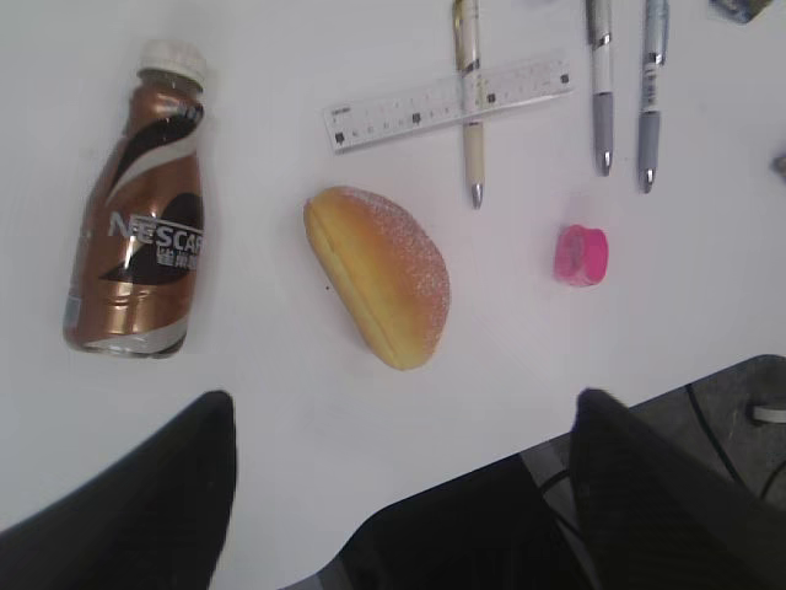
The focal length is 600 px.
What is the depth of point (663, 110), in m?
0.430
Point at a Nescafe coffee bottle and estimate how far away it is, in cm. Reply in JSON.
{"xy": [140, 239], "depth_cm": 29.3}
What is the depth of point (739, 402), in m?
1.380
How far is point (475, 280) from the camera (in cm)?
40.0
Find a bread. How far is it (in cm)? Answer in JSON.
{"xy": [383, 264], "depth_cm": 32.2}
